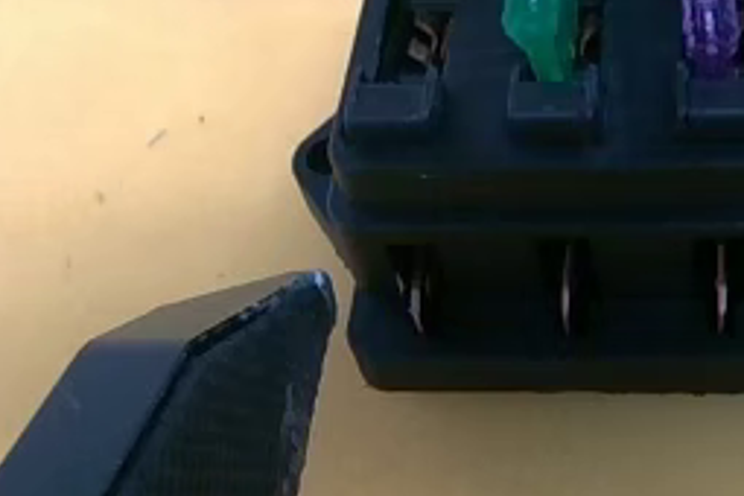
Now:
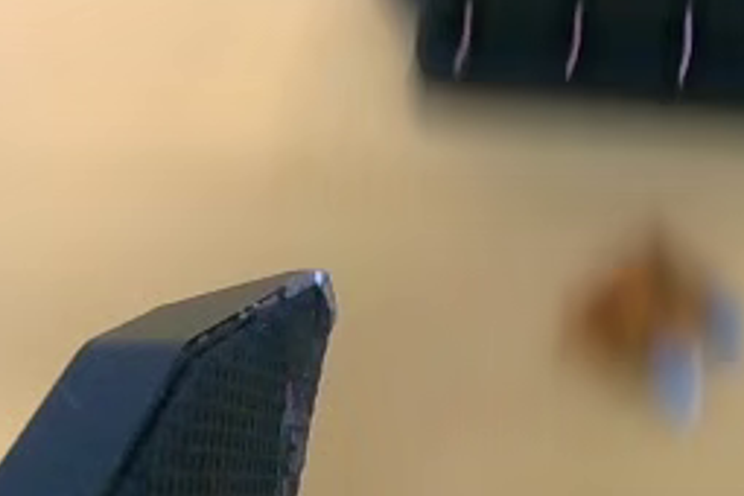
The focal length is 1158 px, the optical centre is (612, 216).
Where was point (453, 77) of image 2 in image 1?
[411, 310]
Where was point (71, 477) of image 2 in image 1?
on the gripper
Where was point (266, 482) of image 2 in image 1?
on the gripper
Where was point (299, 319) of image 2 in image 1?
on the gripper
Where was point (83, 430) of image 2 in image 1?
on the gripper
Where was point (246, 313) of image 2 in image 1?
on the gripper
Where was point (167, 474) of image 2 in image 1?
on the gripper
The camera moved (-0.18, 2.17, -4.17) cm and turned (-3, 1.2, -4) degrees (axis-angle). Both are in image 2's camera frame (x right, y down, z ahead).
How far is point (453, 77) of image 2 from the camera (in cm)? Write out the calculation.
Match in image 1: (411, 310)
Lens distortion: small
Without the rotation = (411, 310) rotated by (3, -1.2, 4) degrees = (383, 234)
Shift in y = 234 − 77 = 157 px
Pixels from centre = 234 − 216 = 18 px
Depth = (focal length × move down − pixels from centre × move ahead) / shift = (1158 × 2.17 − 18 × (-4.17)) / 157 = (2512.86 − (-75.06)) / 157 = 2587.92 / 157 = 16.5 cm
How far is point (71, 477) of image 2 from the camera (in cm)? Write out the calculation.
Match in image 1: it moves with the camera, so can't triangulate
Depth by eye ≈ 6.5 cm
